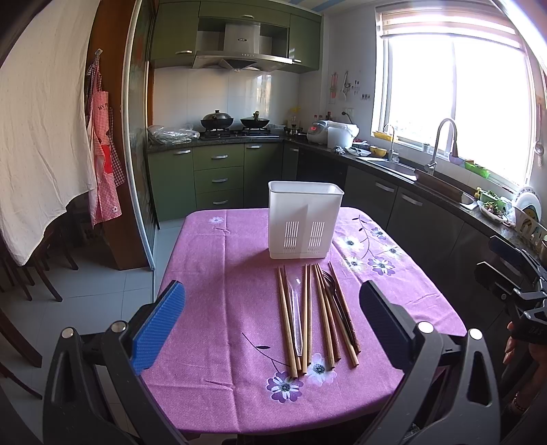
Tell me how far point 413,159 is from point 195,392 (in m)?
1.761

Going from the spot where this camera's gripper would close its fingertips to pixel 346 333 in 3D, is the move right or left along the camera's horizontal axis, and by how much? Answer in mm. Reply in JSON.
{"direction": "right", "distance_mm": 121}

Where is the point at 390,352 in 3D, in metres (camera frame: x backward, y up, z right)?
(-0.068, -0.056, 0.052)

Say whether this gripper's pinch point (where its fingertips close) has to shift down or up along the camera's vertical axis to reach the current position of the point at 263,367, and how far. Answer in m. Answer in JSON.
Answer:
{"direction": "down", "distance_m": 0.163}

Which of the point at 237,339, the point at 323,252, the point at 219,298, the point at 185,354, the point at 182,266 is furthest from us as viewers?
the point at 323,252

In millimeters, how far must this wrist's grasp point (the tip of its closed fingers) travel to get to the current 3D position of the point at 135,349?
91

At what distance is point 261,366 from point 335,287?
0.215 metres

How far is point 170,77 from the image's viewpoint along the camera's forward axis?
162.8 centimetres

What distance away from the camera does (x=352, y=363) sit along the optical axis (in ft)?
0.800

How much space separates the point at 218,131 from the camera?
77.02 inches

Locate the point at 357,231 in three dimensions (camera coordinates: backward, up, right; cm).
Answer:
(-58.3, -2.2, 25.4)

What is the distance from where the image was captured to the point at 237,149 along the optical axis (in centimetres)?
181.6

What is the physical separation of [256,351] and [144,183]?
1629 mm

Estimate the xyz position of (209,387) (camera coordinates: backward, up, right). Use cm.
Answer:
(-20.6, -21.5, -8.2)

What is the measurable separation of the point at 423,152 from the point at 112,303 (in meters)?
2.431

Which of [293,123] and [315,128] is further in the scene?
[293,123]

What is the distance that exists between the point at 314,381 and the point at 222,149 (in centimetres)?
184.1

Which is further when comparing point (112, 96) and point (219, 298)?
point (112, 96)

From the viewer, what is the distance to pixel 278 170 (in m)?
2.087

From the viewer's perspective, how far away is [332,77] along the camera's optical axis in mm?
1802

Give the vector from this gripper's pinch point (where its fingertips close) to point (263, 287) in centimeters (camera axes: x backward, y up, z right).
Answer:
(-25.5, -8.3, -1.5)

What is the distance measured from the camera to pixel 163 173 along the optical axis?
5.360ft

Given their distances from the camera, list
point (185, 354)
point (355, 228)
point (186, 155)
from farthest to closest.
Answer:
point (186, 155) > point (355, 228) > point (185, 354)

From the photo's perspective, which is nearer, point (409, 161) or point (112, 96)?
point (112, 96)

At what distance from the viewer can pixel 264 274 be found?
414 millimetres

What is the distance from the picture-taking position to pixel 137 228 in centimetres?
118.0

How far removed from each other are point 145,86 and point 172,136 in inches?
23.77
